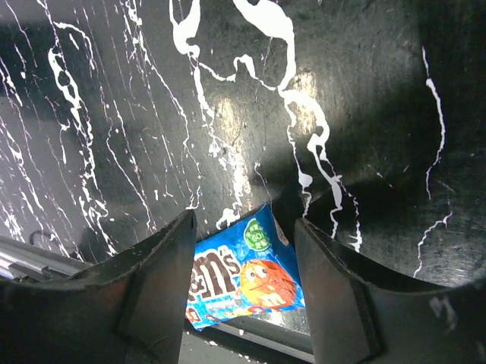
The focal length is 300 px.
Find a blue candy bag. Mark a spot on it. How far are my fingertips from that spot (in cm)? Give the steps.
Where the fingertips would meet: pixel (242, 224), depth ≈ 14.9 cm
Blue candy bag: pixel (245, 272), depth ≈ 15.6 cm
Ahead = object depth - fingertip depth = 15.6 - 14.9 = 0.7 cm
Right of the fingertips ≈ 0.2 cm
Down from the fingertips ≈ 2.7 cm
Straight-line distance = √(ahead² + right² + down²) = √(0.7² + 0.2² + 2.7²) = 2.8 cm
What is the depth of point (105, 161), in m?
0.229
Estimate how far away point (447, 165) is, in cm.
10.6
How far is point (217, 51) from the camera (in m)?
0.139
